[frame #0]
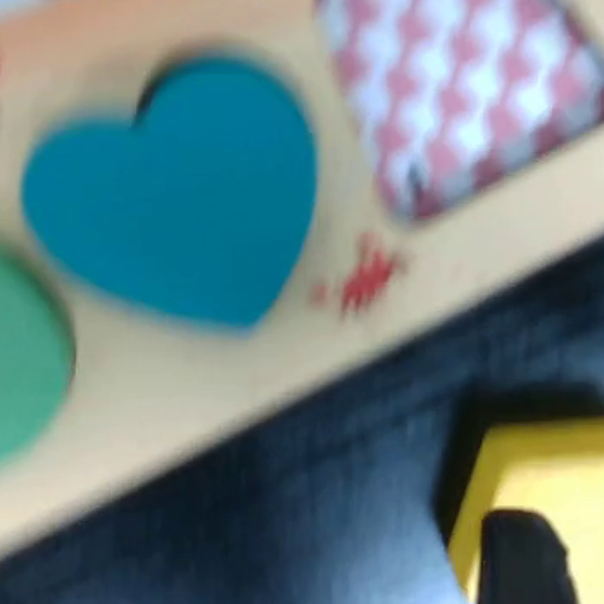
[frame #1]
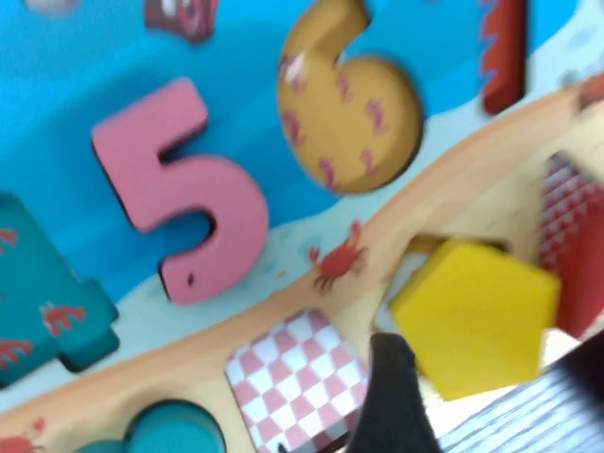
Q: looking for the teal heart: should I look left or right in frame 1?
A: left
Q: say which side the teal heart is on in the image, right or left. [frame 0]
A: left
